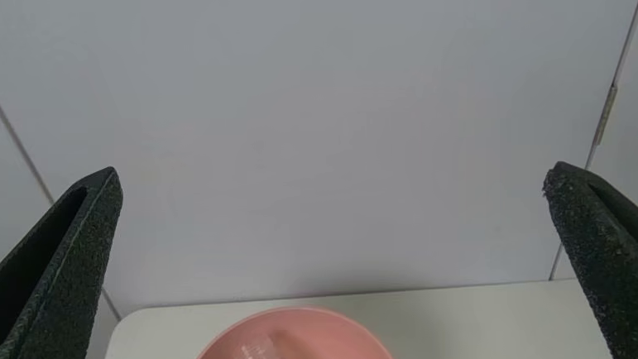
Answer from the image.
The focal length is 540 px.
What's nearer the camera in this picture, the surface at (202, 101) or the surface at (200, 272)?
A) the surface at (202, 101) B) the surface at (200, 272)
A) the surface at (202, 101)
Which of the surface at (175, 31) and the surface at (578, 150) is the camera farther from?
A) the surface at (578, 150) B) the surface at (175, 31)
A) the surface at (578, 150)
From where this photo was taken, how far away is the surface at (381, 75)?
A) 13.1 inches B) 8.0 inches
A) 13.1 inches
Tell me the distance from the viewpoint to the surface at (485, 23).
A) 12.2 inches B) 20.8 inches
A) 12.2 inches
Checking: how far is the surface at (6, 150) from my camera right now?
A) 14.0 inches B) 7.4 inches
A) 14.0 inches
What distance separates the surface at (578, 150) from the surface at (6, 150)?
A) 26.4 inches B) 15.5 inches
B) 15.5 inches
